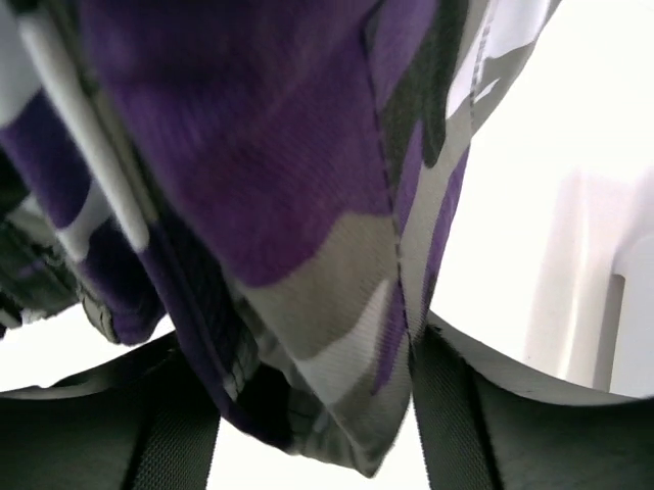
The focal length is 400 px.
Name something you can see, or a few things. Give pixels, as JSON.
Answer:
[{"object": "cloth", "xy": [308, 184]}]

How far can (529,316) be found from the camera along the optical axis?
11.63 inches

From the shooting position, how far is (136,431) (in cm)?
7.0

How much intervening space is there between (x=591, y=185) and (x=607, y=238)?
4.9 centimetres

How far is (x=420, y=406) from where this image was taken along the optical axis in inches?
4.73

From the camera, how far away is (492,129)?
0.344 meters

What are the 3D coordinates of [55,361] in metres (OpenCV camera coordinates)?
(-0.167, 0.070, 0.244)

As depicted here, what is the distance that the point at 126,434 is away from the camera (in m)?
0.067

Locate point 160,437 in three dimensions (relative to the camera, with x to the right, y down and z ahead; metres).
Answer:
(-0.034, 0.039, 0.081)

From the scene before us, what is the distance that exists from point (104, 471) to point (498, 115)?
1.229 ft

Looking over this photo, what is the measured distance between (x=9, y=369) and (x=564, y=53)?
1.705 feet

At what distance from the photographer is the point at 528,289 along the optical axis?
302 mm

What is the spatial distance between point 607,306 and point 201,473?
0.320 m

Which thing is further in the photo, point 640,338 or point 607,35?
point 607,35

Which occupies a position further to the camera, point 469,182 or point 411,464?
point 469,182

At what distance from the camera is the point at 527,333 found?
0.955 ft

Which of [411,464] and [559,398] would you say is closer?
[559,398]

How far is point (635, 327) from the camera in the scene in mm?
261
